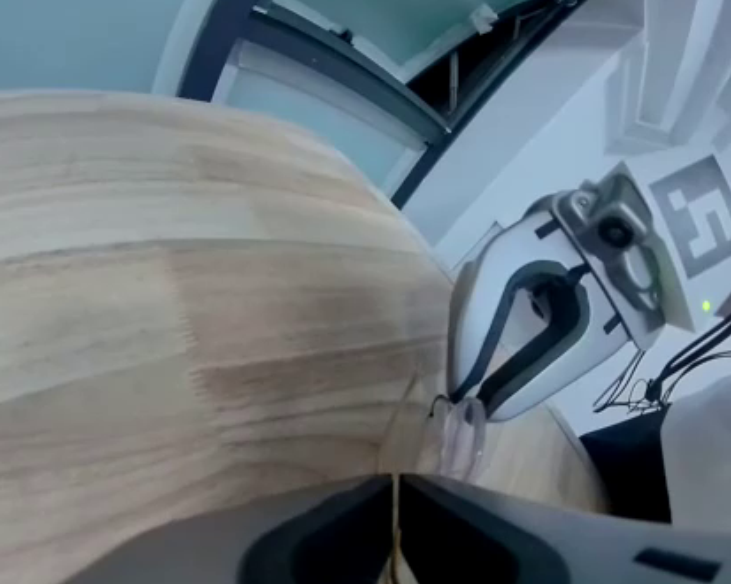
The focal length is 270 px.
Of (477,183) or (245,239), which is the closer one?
(245,239)

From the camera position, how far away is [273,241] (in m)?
0.187

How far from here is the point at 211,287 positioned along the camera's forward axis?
0.132 meters

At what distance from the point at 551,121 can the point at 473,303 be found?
1.102 metres

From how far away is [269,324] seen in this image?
135mm

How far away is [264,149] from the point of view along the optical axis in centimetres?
30.7

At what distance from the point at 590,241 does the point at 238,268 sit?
0.193 metres

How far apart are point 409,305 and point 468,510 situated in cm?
17.7

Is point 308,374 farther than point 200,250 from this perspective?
No

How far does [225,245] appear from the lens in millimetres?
160

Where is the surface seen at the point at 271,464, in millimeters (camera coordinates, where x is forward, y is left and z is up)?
(86, 38, -64)

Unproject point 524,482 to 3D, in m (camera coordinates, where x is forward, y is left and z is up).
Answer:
(0.141, -0.115, -0.135)

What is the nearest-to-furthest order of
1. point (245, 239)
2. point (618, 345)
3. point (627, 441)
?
point (618, 345) < point (245, 239) < point (627, 441)

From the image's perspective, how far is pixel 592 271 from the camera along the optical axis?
0.116 meters

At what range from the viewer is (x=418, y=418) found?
14.0 centimetres

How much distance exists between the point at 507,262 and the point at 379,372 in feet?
0.306

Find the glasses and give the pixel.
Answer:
(457, 427)

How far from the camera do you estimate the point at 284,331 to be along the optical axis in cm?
13.7
